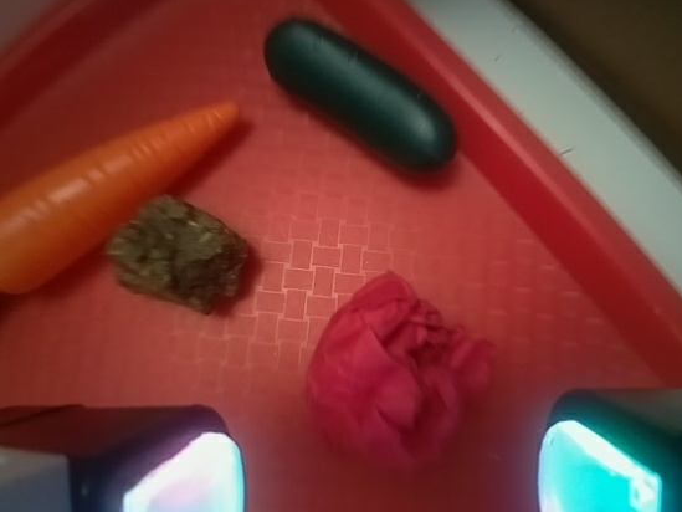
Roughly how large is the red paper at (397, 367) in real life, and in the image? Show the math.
True size ≈ 4.1 cm
Endpoints: (341, 449), (437, 311)
Size in pixels = √((437 - 341)² + (449 - 311)²) = 168 px
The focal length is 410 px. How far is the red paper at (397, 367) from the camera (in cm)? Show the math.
Depth = focal length · true size / size in pixels = 410 · 4.1 / 168 = 10.0 cm
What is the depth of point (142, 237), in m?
0.110
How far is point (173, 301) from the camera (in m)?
0.121
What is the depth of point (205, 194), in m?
0.140
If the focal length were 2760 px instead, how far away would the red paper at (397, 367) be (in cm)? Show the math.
Depth = focal length · true size / size in pixels = 2760 · 4.1 / 168 = 67.4 cm
